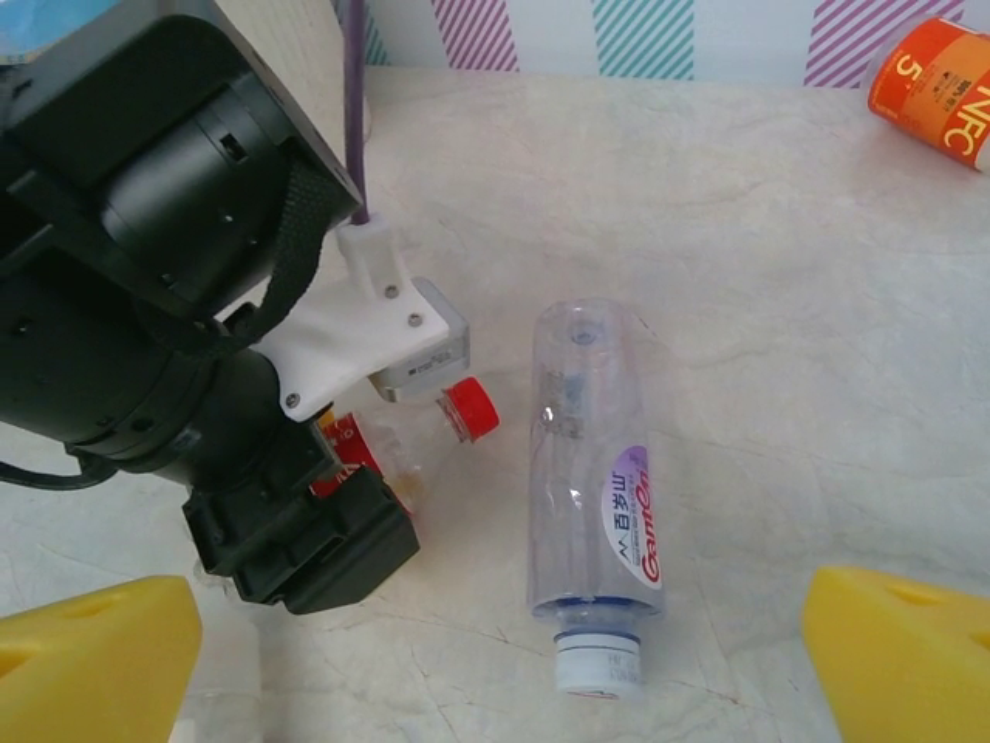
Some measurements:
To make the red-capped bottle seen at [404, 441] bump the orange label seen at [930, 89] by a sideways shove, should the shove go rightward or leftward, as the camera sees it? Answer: Rightward
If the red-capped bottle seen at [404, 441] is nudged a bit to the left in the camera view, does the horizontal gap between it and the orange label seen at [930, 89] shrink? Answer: No
